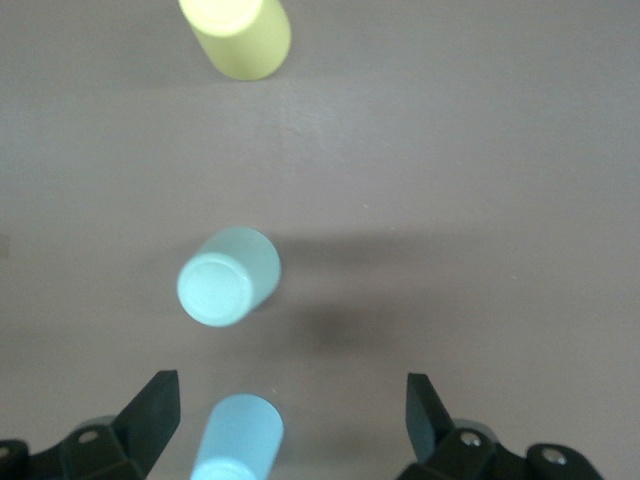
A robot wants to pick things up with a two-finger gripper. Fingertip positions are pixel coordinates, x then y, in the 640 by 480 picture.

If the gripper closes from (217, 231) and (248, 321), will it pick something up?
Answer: Yes

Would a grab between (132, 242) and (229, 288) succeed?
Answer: No

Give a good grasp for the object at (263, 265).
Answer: [[193, 241], [266, 312]]

